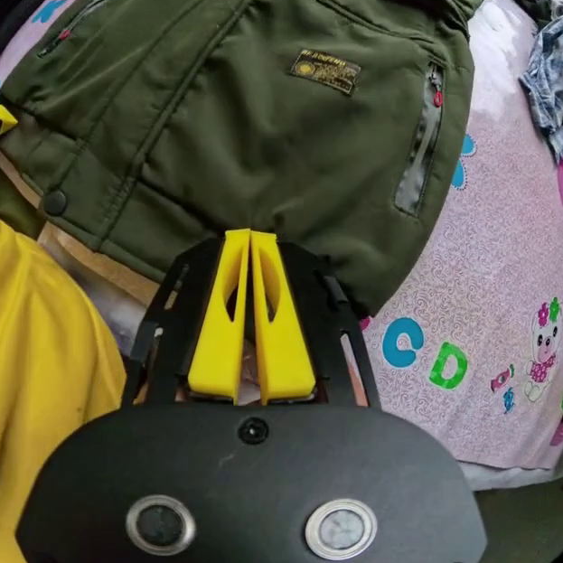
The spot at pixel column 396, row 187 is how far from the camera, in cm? 15.3cm
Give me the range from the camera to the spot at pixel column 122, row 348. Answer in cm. 17.8cm
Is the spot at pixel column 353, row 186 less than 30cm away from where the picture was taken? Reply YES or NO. YES
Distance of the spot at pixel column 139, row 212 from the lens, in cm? 14.9cm
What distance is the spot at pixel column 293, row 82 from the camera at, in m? 0.149m
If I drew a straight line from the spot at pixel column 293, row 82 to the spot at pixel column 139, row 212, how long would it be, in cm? 14.8cm
